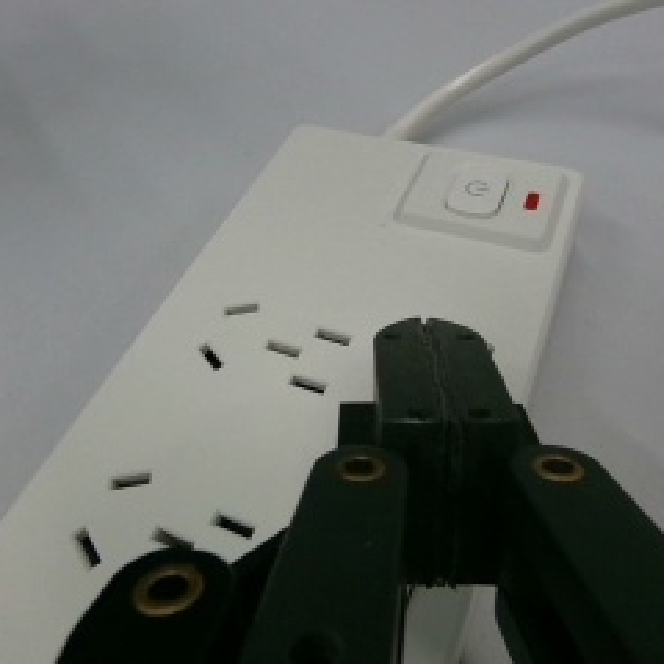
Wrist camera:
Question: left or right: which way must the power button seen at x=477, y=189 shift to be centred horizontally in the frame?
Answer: Left

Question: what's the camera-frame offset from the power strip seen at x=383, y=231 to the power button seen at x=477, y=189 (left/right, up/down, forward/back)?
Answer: 1 in right, then 0 in up, then 0 in forward

